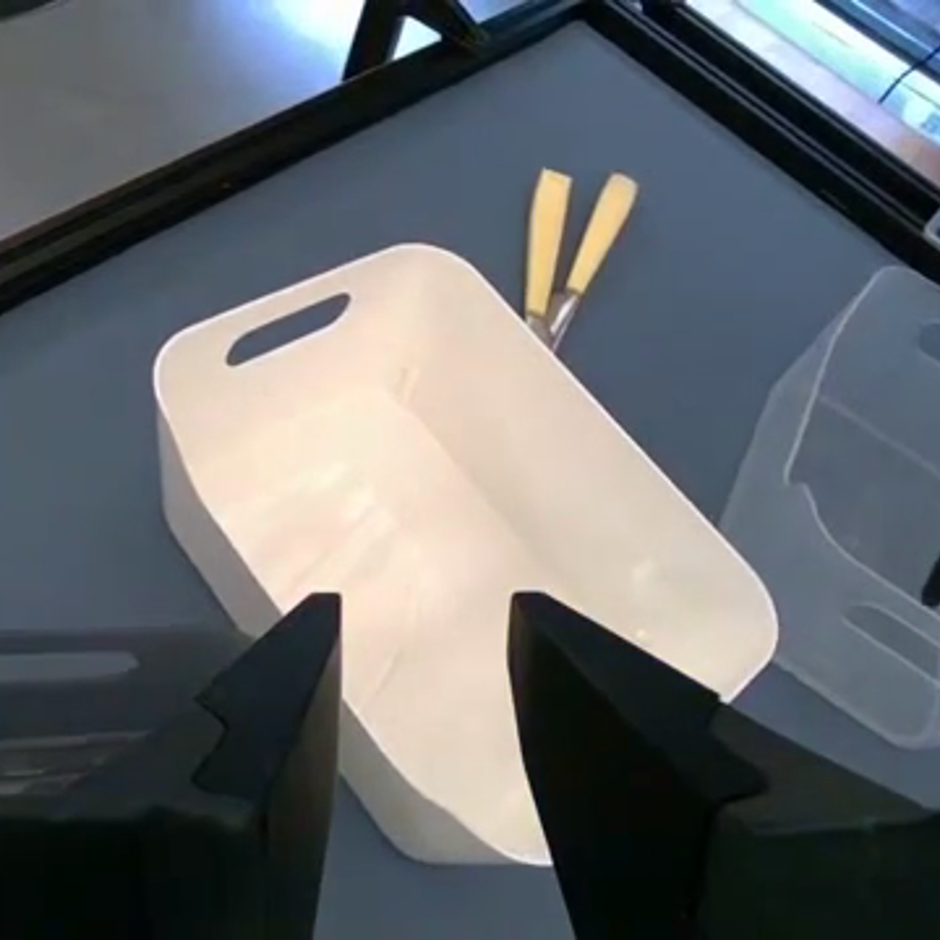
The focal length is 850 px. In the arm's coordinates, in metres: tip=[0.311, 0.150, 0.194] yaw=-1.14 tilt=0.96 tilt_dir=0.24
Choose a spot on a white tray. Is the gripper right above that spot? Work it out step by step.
White tray: pixel (442, 526)
Spot straight below the gripper: (213, 872)
Gap right in the image ≈ 0.084 m
Gap up in the image ≈ 0.137 m
Image right, in the arm's axes = (cos(yaw), sin(yaw)) = (cos(-1.14), sin(-1.14)) = (0.418, -0.909)
Image up, in the arm's axes = (-sin(yaw), cos(yaw)) = (0.909, 0.418)
Move = gap right * image right + gap up * image up = 0.084 * (0.418, -0.909) + 0.137 * (0.909, 0.418) = (0.160, -0.019) m
New position = tip + move = (0.311, 0.150) + (0.160, -0.019) = (0.471, 0.131) m
Distance to move = sqrt(0.160^2 + (-0.019)^2) = 0.161 m
Lined up (within 0.02 m)? 0.161 >= 0.02, so no
